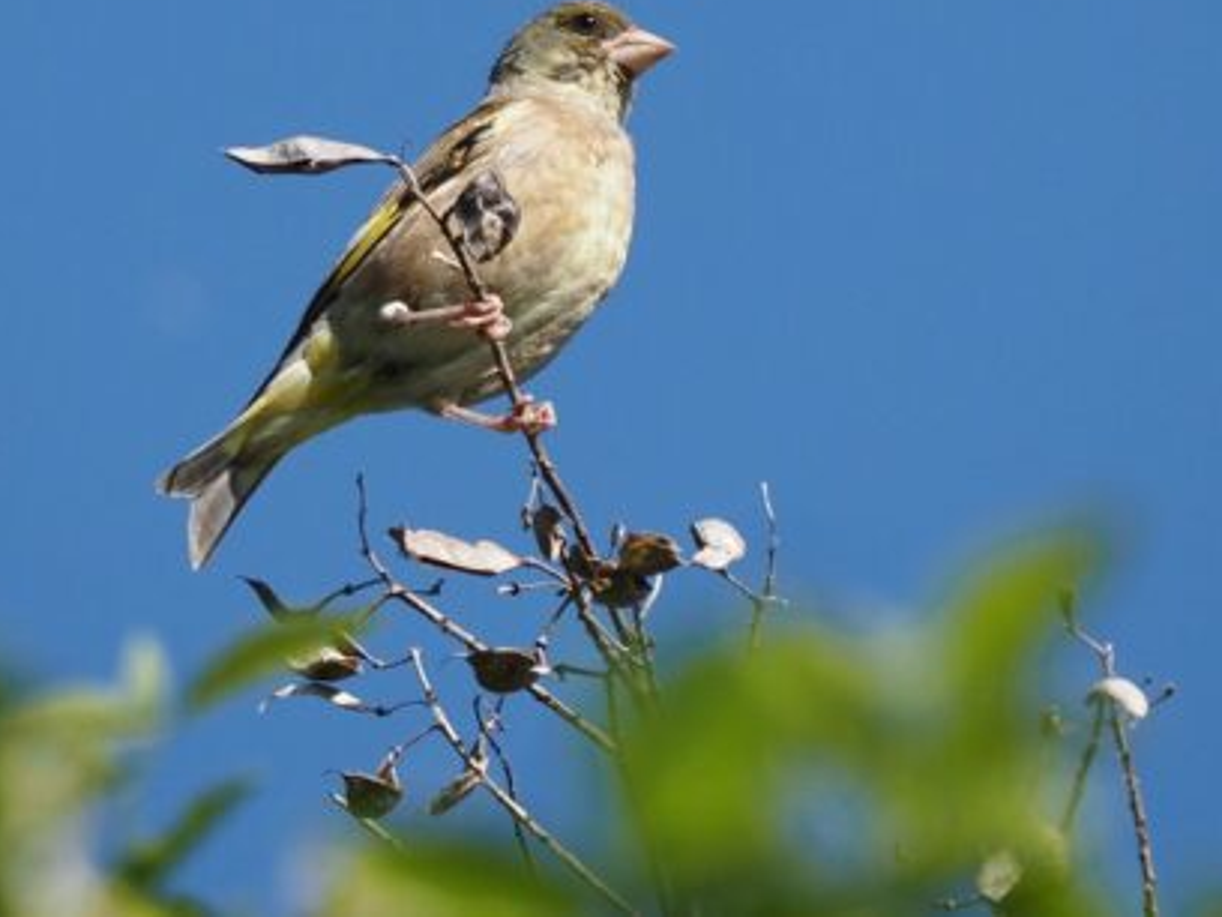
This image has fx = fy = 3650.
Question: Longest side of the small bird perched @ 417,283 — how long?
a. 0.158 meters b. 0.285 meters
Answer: a.

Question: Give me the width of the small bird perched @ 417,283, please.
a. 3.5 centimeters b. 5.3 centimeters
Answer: b.

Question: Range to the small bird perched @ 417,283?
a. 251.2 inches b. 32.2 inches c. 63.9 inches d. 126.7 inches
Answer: b.

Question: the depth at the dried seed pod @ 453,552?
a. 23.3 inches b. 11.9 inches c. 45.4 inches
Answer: a.

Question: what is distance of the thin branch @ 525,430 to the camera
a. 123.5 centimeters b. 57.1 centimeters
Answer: b.

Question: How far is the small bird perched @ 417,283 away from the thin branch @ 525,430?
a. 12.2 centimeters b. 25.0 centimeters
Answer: b.

